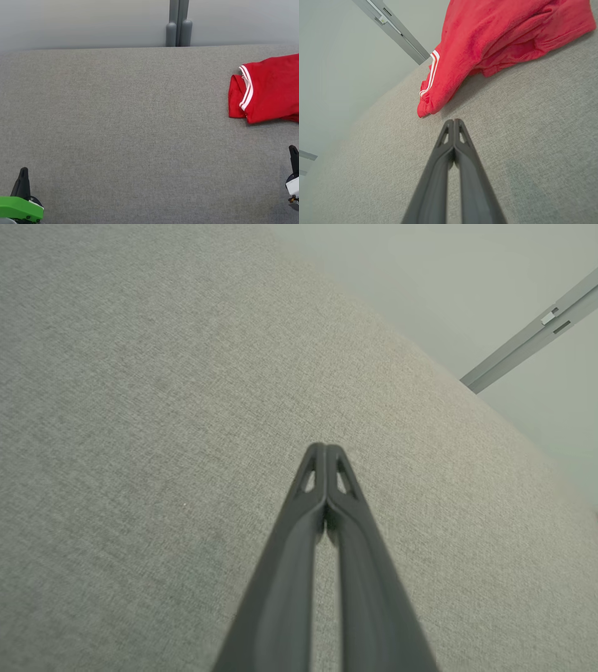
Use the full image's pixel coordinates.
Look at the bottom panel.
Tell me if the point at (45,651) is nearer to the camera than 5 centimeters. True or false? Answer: False.
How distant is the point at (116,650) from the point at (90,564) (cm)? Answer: 3 centimeters.
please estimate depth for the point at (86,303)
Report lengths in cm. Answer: 18 centimeters.
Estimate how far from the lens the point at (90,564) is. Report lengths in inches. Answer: 5 inches.
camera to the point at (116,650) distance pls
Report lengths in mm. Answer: 115 millimeters.
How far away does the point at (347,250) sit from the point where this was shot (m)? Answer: 0.58 meters.
